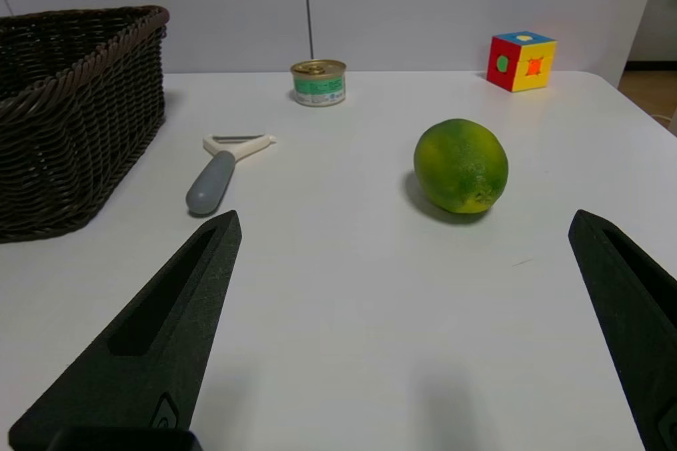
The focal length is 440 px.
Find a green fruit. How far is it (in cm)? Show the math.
Position in the image: (461, 166)
Edges: (460, 118), (460, 214)
Apparent size = 214 - 118 = 96 px
Actual size ≈ 6.9 cm
Depth = focal length * actual size / apparent size = 440 * 6.9 / 96 = 31.6 cm
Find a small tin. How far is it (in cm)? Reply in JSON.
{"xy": [317, 82], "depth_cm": 49.4}
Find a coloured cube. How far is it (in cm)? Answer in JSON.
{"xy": [521, 61], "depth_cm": 52.4}
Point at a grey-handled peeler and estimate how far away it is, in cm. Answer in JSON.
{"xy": [212, 180], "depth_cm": 35.0}
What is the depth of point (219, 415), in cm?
20.8
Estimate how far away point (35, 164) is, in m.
0.278
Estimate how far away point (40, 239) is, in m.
0.317
